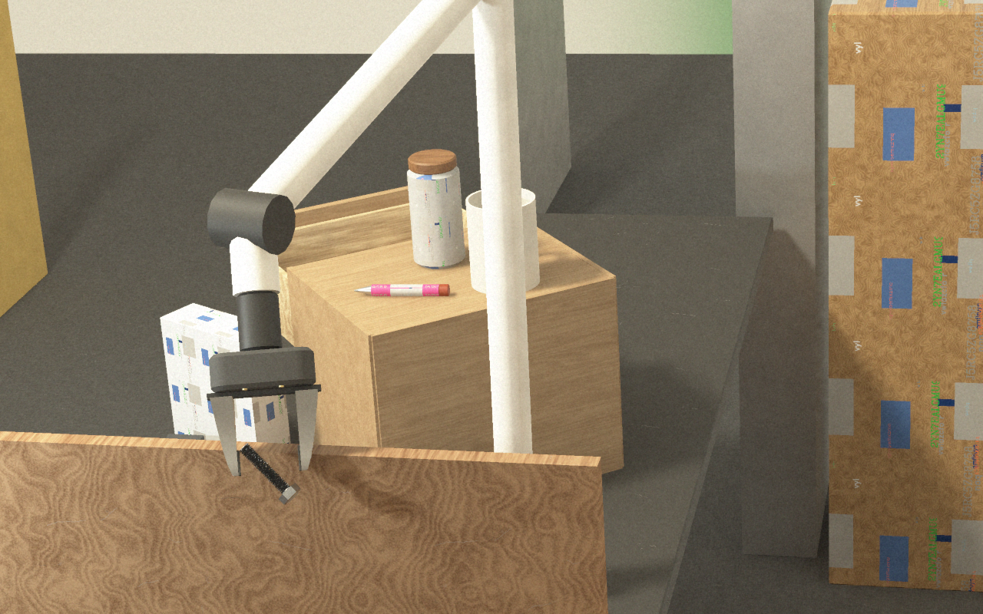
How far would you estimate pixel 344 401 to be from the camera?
107.27 inches

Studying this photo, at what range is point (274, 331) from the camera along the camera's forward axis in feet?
6.660

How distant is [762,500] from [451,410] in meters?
1.348

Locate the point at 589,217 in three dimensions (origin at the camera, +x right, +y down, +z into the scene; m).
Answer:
(0.167, -0.153, 3.708)

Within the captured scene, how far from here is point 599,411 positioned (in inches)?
109.18

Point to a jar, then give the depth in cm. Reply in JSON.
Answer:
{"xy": [435, 209], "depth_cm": 274.5}

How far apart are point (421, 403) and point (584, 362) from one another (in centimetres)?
22.7

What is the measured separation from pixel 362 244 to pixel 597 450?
52.4 cm

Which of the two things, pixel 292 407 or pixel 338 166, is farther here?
pixel 338 166

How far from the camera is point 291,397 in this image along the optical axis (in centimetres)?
308.8

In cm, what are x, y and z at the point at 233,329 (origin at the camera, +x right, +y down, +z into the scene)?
(-33.3, 2.9, 280.5)

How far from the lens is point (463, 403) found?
267.8cm

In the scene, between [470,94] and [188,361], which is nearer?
[188,361]

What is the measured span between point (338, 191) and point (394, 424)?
337.2cm

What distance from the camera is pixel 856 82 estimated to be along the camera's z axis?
346.8 centimetres

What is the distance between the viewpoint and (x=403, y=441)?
265.7cm

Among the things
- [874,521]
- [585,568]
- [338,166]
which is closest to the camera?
[585,568]

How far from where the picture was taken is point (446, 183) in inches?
107.75
